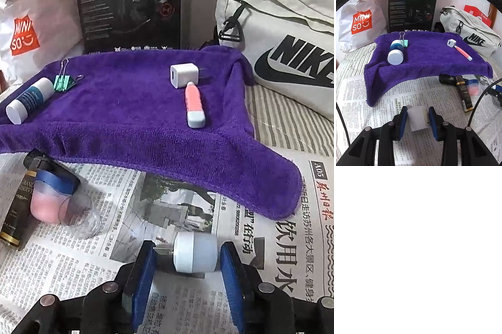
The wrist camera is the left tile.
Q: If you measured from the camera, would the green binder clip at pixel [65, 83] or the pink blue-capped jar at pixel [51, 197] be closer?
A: the pink blue-capped jar
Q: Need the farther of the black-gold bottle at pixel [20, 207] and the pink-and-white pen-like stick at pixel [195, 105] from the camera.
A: the pink-and-white pen-like stick
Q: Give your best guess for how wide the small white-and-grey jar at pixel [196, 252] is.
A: 1.0 inches
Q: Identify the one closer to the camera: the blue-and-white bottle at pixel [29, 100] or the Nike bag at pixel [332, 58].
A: the Nike bag
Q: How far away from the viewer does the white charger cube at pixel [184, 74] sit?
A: 9.0 inches
